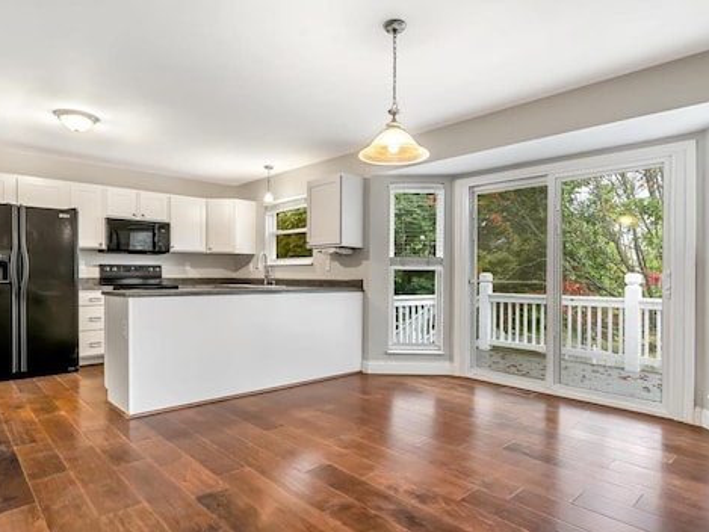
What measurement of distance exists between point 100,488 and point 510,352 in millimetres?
3755

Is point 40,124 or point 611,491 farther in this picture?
point 40,124

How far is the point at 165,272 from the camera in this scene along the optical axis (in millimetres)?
6161

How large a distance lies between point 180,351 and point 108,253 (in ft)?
9.11

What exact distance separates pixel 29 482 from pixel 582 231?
425 centimetres

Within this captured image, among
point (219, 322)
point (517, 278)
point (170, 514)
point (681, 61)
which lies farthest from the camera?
point (517, 278)

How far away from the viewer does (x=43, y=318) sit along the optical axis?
455cm

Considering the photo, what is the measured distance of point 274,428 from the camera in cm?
305

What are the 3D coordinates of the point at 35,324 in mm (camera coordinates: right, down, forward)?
(-3223, 587, 4498)

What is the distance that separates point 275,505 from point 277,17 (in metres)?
2.42

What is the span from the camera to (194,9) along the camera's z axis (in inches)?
91.3

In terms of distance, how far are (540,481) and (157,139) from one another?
4.39 metres

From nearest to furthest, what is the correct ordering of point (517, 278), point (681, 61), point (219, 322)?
point (681, 61) → point (219, 322) → point (517, 278)

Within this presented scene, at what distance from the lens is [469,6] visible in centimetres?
231

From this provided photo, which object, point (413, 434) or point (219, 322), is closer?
point (413, 434)

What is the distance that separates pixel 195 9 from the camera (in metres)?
2.32

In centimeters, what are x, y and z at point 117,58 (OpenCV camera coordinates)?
(-149, -130, 283)

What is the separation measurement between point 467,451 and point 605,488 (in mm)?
724

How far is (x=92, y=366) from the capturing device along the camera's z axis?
16.4ft

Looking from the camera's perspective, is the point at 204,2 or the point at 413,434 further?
the point at 413,434

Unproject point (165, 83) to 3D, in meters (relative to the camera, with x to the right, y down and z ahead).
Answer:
(-1.35, -1.30, 3.23)

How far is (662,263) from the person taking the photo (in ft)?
11.5

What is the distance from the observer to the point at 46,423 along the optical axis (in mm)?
3083
